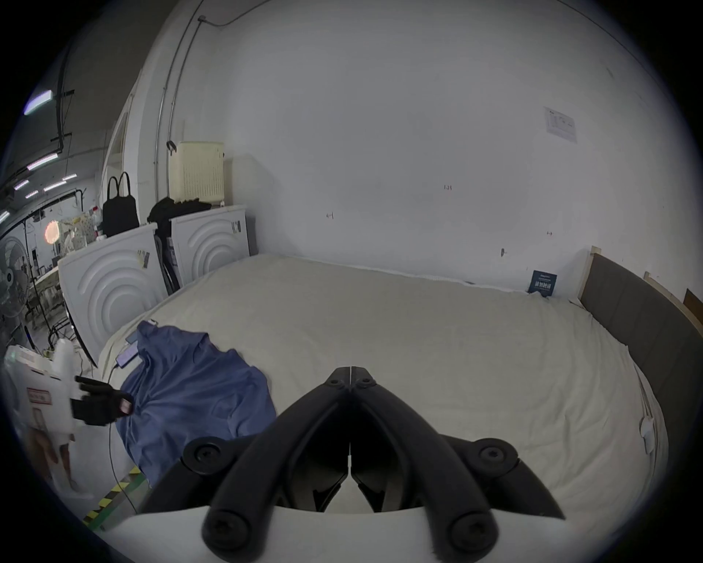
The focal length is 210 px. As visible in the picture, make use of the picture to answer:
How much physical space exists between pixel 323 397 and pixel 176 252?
1.181 meters

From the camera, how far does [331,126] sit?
0.971 m

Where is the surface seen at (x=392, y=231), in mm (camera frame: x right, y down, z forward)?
(218, -270, 1083)

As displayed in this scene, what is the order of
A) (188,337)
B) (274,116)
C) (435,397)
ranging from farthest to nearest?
(274,116), (188,337), (435,397)

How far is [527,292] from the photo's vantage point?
0.833 meters

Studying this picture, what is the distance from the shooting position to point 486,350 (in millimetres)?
486

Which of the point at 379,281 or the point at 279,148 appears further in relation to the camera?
the point at 279,148

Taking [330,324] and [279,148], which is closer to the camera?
[330,324]

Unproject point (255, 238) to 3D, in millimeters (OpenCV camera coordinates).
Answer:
(-732, -332, 1456)

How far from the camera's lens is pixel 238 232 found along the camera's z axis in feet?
4.044

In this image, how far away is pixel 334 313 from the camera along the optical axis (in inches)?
26.02

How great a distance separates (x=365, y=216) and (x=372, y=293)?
505 mm

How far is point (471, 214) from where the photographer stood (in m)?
0.902

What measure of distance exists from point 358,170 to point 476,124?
683mm

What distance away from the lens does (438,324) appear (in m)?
0.608

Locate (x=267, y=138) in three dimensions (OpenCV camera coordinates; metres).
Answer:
(-0.574, -0.977, 1.127)

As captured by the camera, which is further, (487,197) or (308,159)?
(308,159)

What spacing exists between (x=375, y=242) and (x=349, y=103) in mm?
825

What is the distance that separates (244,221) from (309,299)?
91.2cm

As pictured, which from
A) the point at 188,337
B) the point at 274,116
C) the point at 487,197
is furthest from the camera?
the point at 274,116

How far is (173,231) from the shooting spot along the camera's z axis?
78.6 centimetres

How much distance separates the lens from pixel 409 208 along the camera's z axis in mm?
1009

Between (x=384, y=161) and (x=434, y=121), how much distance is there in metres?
0.345
